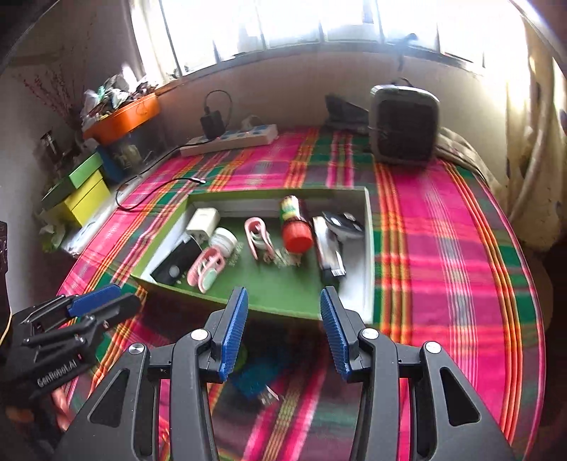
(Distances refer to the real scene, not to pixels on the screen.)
The Euclidean distance from the spot at pixel [262, 405] to the spot at pixel [407, 296] measures 0.153 m.
Comparing the spot at pixel [262, 405] and the spot at pixel [427, 234], the more distant object is the spot at pixel [427, 234].
Along the camera's viewing axis, the spot at pixel [407, 296] is 0.168 m out.
In terms of distance to the camera, between the spot at pixel [192, 268] and the spot at pixel [425, 281] the larger belongs to the spot at pixel [192, 268].
